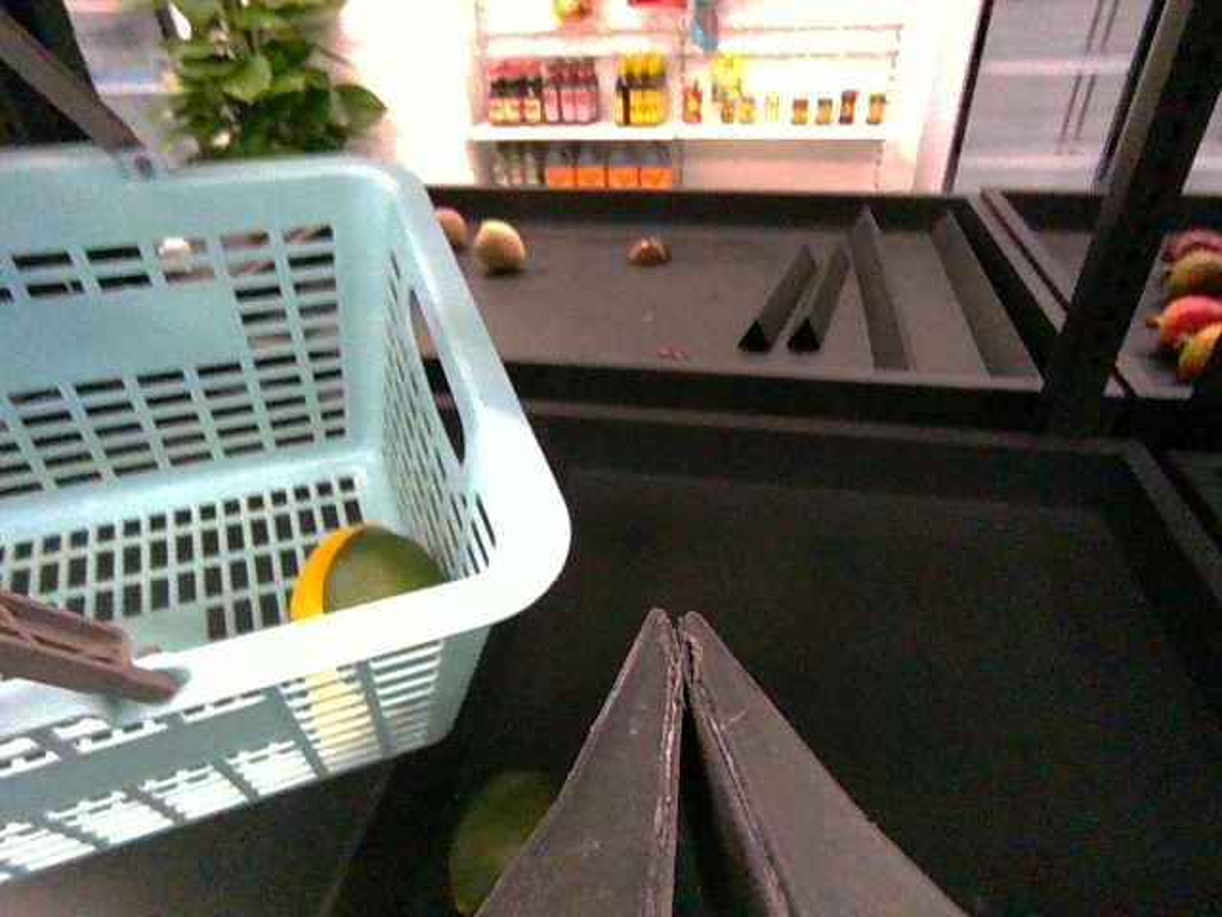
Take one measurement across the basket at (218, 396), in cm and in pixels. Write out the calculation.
Physical size ≈ 30.7 cm
Edge pixels: (284, 161), (284, 789)
Apparent size = 789 - 161 = 628 px
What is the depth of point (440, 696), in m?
0.324
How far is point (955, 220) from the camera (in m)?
1.293
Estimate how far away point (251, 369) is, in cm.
44.0
